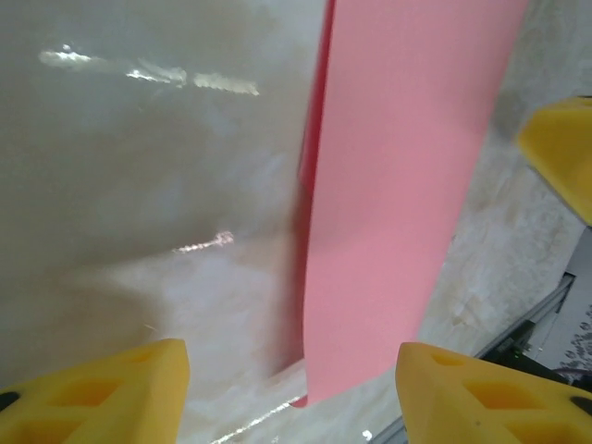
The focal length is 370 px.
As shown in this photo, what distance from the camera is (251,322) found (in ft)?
0.40

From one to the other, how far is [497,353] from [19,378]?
16.76 inches

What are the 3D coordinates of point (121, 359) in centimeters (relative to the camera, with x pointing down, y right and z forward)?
(2.9, -3.6, 7.7)

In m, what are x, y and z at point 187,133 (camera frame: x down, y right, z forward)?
(-0.021, -0.024, 0.084)

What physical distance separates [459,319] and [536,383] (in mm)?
225

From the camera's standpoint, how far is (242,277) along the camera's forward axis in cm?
11.3

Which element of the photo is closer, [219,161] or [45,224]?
[45,224]

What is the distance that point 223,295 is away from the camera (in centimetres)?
11.0

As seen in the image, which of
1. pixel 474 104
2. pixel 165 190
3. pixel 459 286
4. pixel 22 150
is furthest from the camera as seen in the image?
pixel 459 286

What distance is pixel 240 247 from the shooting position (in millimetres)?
108

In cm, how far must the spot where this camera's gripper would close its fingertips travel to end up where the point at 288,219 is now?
4.2

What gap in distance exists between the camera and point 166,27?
0.239 ft

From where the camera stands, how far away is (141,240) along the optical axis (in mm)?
87

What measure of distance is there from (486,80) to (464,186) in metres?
0.05

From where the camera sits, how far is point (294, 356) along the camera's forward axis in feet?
0.48

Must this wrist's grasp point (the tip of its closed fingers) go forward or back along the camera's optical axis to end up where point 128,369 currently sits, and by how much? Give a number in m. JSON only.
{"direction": "back", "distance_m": 0.021}

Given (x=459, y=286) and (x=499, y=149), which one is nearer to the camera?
(x=499, y=149)

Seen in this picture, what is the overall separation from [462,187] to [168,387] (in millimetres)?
170

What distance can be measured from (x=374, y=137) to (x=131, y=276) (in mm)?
90

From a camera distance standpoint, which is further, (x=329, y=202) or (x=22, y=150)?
(x=329, y=202)

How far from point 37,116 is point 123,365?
0.166 ft

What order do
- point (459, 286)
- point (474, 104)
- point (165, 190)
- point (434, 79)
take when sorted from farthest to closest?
point (459, 286) → point (474, 104) → point (434, 79) → point (165, 190)

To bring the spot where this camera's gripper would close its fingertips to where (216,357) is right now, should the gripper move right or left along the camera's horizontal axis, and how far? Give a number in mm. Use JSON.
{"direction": "left", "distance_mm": 25}

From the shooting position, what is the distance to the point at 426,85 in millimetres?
137

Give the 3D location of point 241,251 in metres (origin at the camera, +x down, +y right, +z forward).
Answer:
(0.008, -0.014, 0.108)

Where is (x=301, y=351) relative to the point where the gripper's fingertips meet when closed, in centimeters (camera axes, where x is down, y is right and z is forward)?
(1.8, 0.4, 5.6)

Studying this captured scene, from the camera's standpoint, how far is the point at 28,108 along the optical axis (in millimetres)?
64
